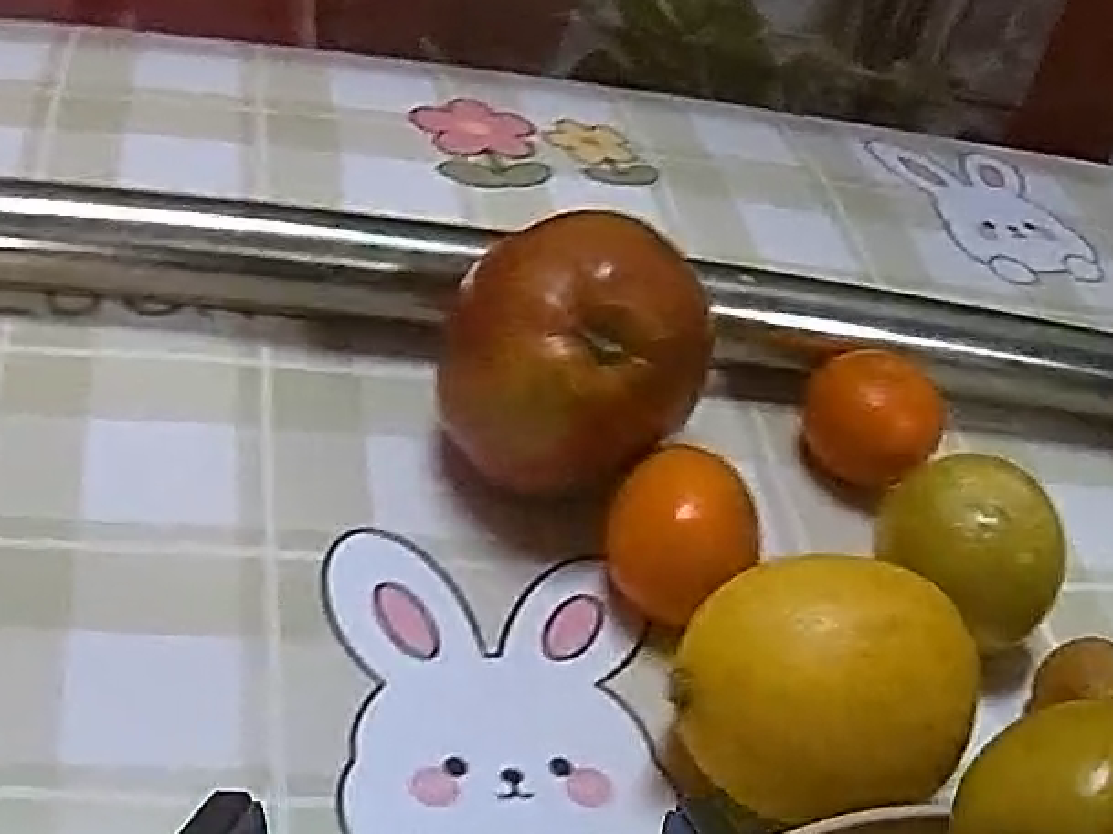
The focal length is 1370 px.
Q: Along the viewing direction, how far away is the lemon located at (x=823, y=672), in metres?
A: About 0.245 m
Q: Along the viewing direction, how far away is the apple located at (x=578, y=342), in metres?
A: About 0.284 m
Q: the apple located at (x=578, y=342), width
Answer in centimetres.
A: About 6.6 cm
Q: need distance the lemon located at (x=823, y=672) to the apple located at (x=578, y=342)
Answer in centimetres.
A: About 8.7 cm
